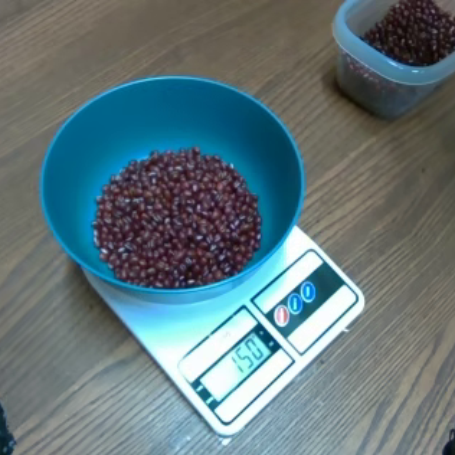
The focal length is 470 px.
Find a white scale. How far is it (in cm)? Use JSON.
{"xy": [232, 343], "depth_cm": 33.6}
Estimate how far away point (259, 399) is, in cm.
32.5
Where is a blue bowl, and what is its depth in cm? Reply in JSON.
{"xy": [159, 114], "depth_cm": 35.3}
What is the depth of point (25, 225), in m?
0.391
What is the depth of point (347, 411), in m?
0.338
